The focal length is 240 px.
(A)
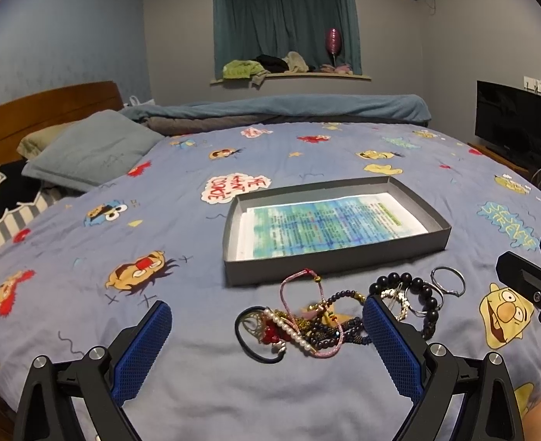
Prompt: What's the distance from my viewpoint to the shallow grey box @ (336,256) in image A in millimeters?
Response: 248

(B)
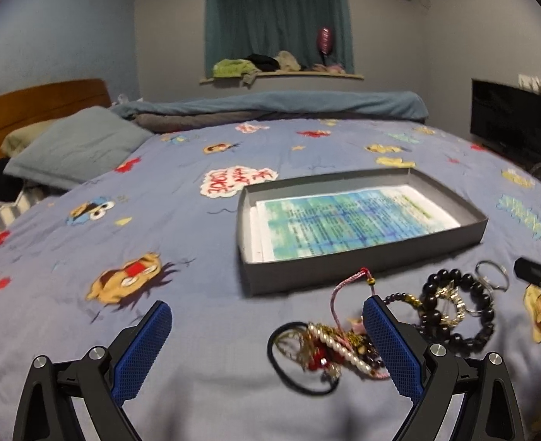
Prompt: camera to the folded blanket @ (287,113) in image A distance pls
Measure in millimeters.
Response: 1178

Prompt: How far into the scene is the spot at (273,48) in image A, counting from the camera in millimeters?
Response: 2310

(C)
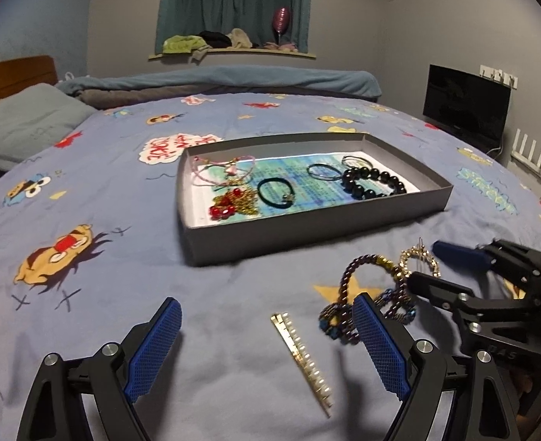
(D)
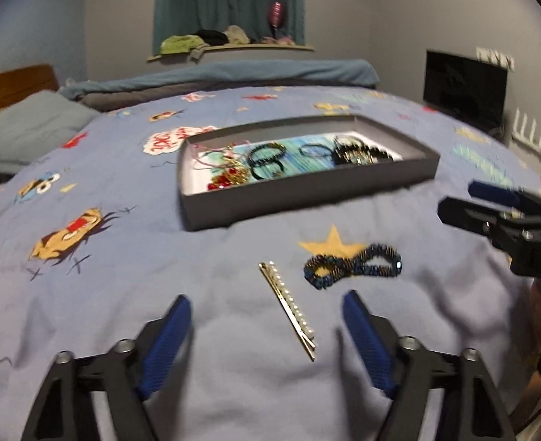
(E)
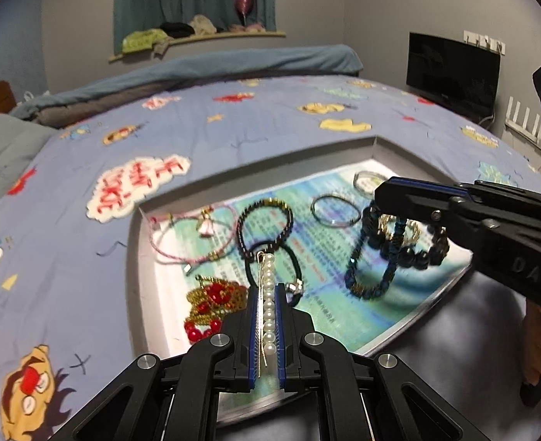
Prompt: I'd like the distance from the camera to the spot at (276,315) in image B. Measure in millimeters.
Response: 180

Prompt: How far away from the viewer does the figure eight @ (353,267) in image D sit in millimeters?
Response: 153

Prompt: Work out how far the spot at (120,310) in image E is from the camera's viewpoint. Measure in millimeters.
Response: 142

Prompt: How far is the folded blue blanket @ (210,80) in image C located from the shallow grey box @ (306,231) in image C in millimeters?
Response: 1116

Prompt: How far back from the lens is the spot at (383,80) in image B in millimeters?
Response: 1992

